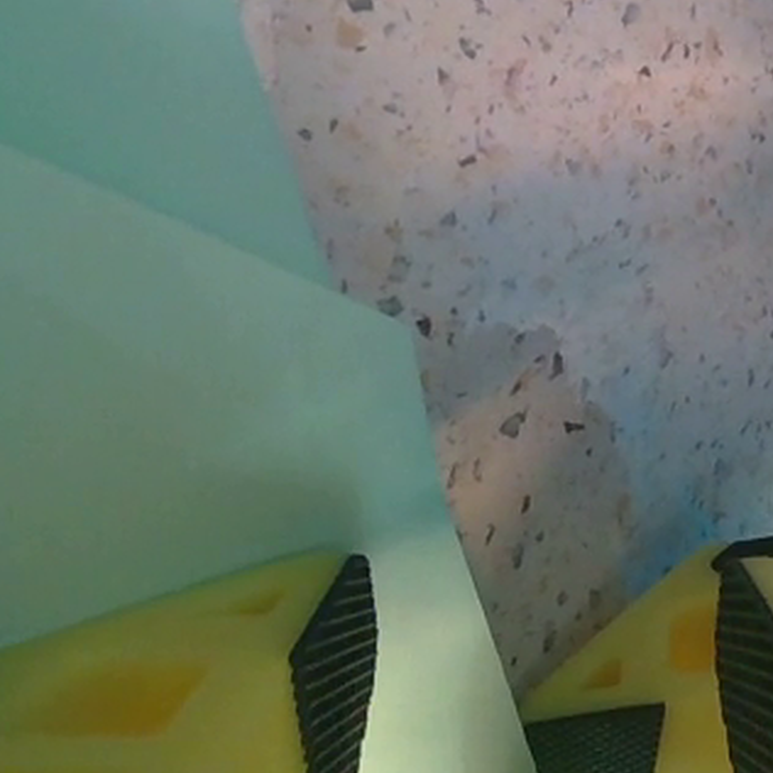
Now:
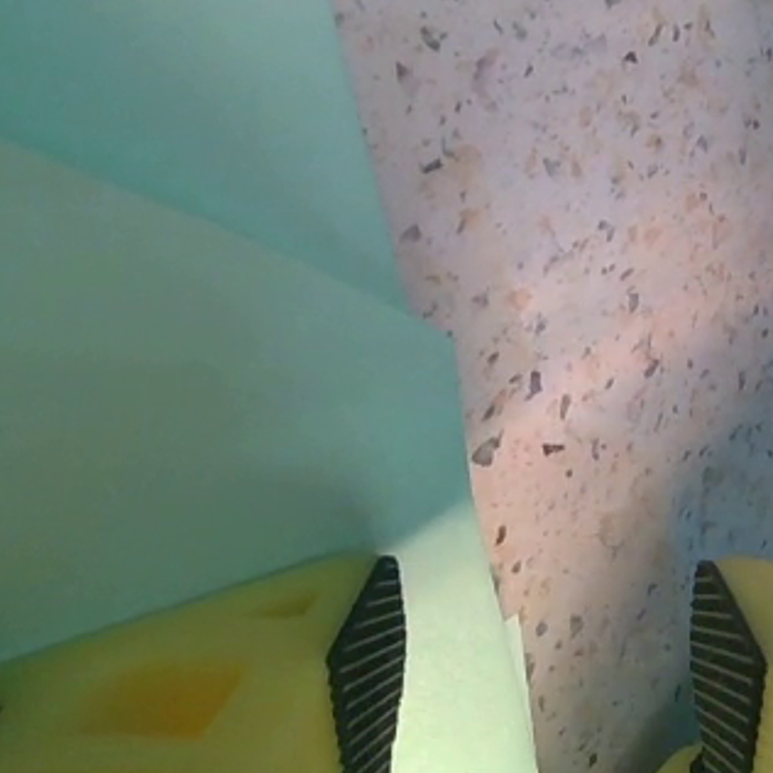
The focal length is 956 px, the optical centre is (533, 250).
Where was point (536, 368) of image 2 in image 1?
[559, 350]
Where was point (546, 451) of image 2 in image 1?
[568, 429]
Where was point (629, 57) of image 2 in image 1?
[644, 71]
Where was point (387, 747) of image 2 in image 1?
moved
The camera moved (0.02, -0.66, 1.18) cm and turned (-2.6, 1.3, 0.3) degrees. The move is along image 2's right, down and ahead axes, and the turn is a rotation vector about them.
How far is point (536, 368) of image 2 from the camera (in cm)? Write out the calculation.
In image 1: (559, 350)
Lens distortion: small
Without the rotation = (559, 350) rotated by (2.6, -1.3, -0.3) degrees = (538, 306)
Shift in y = 306 − 368 = -62 px
Pixels from centre = 306 − 250 = 56 px
Depth = (focal length × move down − pixels from centre × move ahead) ÷ shift = (956 × (-0.66) − 56 × 1.18) ÷ (-62) = (-630.96 − 66.08) ÷ (-62) = -697.04 ÷ (-62) = 11.2 cm
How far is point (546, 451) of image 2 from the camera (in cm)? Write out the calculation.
In image 1: (568, 429)
Lens distortion: small
Without the rotation = (568, 429) rotated by (2.6, -1.3, -0.3) degrees = (547, 384)
Shift in y = 384 − 451 = -67 px
Pixels from centre = 384 − 250 = 134 px
Depth = (focal length × move down − pixels from centre × move ahead) ÷ shift = (956 × (-0.66) − 134 × 1.18) ÷ (-67) = (-630.96 − 158.12) ÷ (-67) = -789.08 ÷ (-67) = 11.8 cm
